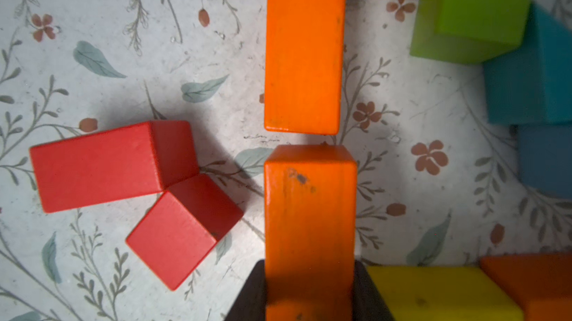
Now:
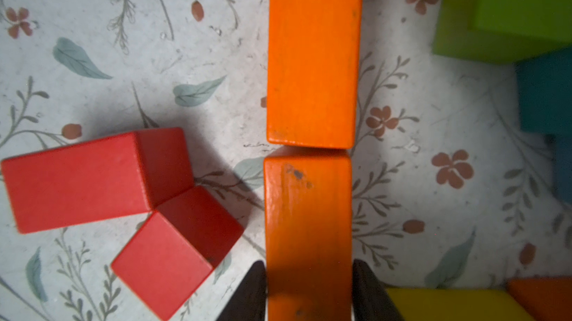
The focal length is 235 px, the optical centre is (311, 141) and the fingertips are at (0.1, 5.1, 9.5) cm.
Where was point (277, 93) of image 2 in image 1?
[273, 88]
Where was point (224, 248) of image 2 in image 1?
[226, 227]
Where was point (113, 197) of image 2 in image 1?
[129, 179]
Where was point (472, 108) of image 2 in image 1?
[446, 103]
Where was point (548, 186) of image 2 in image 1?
[514, 172]
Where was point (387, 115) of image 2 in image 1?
[371, 109]
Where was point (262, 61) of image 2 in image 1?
[261, 62]
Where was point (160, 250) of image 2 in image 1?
[170, 225]
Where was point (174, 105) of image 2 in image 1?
[181, 101]
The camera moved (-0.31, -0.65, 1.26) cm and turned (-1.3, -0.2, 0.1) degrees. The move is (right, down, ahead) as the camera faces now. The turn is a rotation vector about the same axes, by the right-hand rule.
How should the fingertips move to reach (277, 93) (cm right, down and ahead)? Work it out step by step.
In image 1: (273, 88)
Lens distortion: small, but non-square pixels can throw off triangulation
Estimated depth ≈ 7.6 cm
Right of the camera = (x − centre x) × depth / focal length = (277 − 311) × 7.6 / 235 = -1.1 cm
Down from the camera = (y − centre y) × depth / focal length = (93 − 141) × 7.6 / 235 = -1.6 cm
Offset = (right, down, depth) − fingertips = (-1.1, -1.6, 7.6) − (0.1, 5.1, 9.5) = (-1.2, -6.7, -1.9) cm
Is that point where the fingertips would close? no
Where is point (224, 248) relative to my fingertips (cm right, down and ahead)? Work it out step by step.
In image 1: (226, 227)
Lens distortion: small
With the camera's turn undone = (226, 227) rotated by (1.3, 0.2, -0.1) degrees = (228, 221)
Disparity in y = 221 − 248 = -27 px
Pixels from centre = 221 − 141 = 80 px
Depth = (focal length × move down − pixels from centre × move ahead) / disparity = (235 × (-0.65) − 80 × 1.26) / (-27) = (-152.75 − 100.8) / (-27) = -253.55 / (-27) = 9.4 cm
Right of the camera ≈ -3.5 cm
Down from the camera ≈ 4.0 cm
Offset = (right, down, depth) − fingertips = (-3.5, 4.0, 9.4) − (0.1, 5.1, 9.5) = (-3.6, -1.1, -0.1) cm
Is that point where the fingertips would close? maybe
